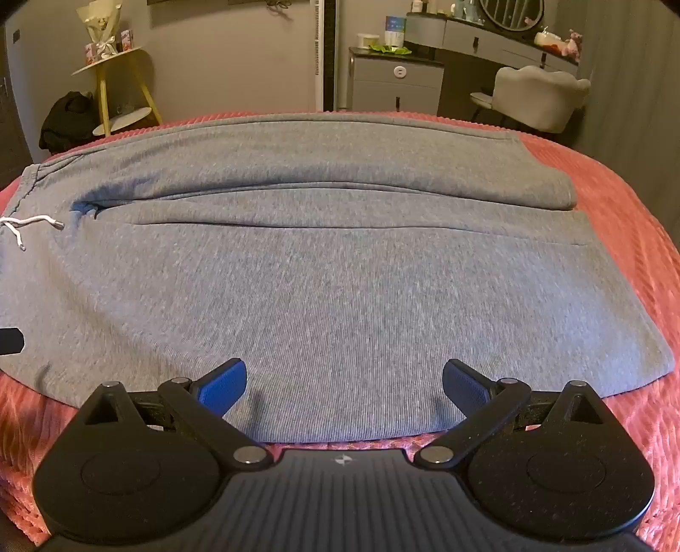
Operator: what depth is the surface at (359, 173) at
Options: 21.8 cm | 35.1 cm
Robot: 35.1 cm
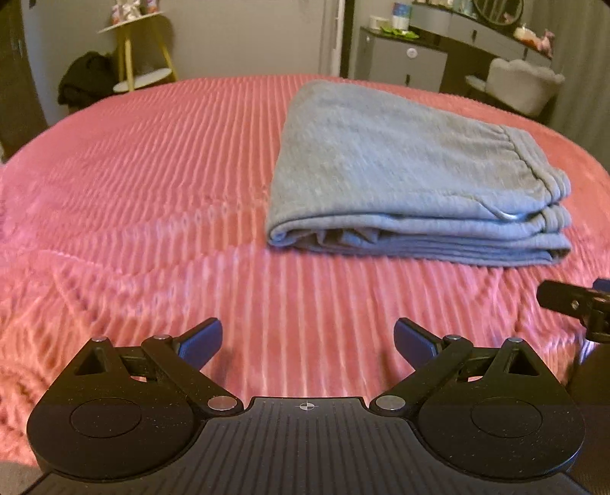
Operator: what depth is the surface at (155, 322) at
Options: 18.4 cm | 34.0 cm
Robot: 18.4 cm
